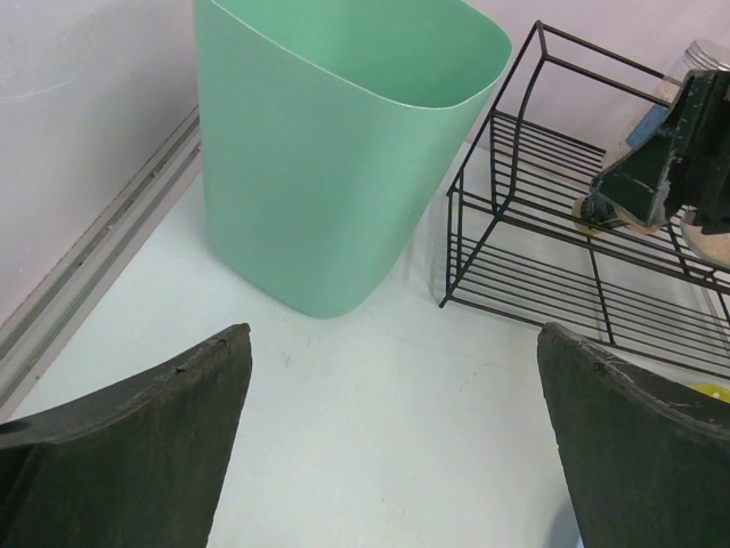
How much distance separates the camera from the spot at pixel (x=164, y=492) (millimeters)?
97 millimeters
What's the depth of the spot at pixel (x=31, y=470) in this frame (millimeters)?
64 millimeters
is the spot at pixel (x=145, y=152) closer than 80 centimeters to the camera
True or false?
true
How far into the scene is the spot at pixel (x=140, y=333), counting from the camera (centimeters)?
43.6 centimeters
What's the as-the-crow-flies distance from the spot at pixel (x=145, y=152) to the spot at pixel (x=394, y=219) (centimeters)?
37.0 centimeters
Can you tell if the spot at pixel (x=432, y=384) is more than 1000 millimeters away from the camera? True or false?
false
